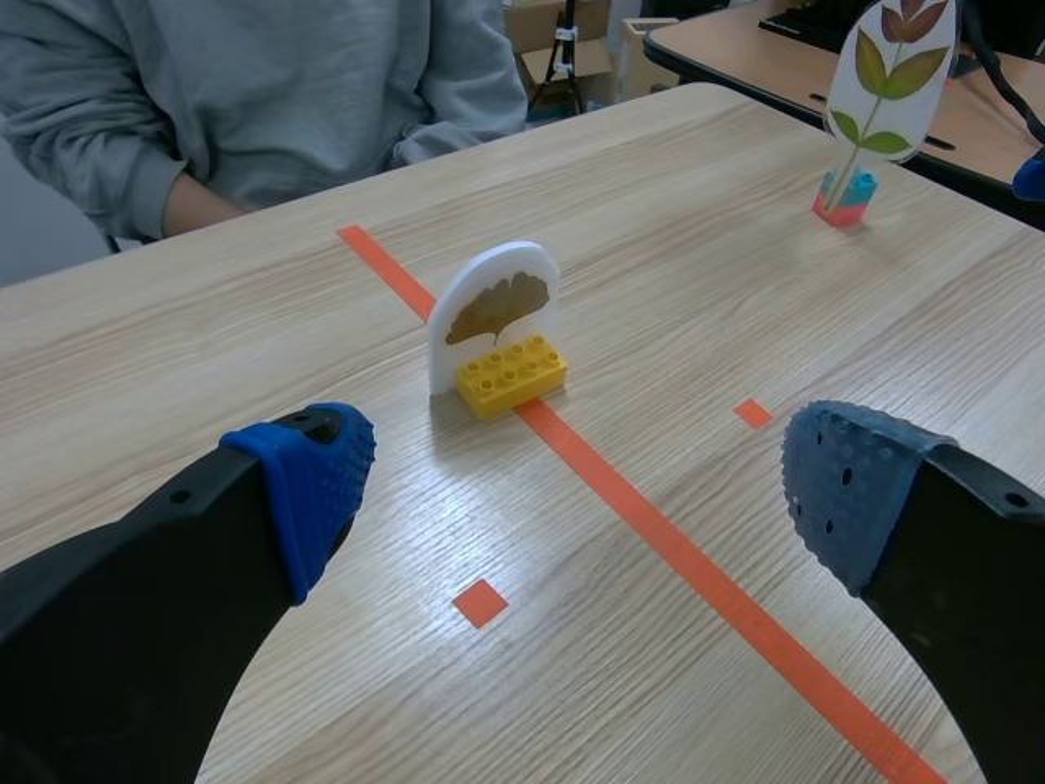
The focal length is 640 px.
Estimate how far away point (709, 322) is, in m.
0.475
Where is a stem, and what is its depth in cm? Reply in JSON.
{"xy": [843, 178], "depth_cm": 55.9}
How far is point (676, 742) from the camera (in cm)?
27.8
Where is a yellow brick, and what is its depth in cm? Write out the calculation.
Pixel: (524, 371)
Opposite edges: (463, 397), (559, 355)
Size in the image = √((559 − 463)² + (397 − 355)²) = 105 px
True size ≈ 6.6 cm
Depth = focal length × true size / size in the image = 640 × 6.6 / 105 = 40.2 cm
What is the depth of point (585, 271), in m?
0.508
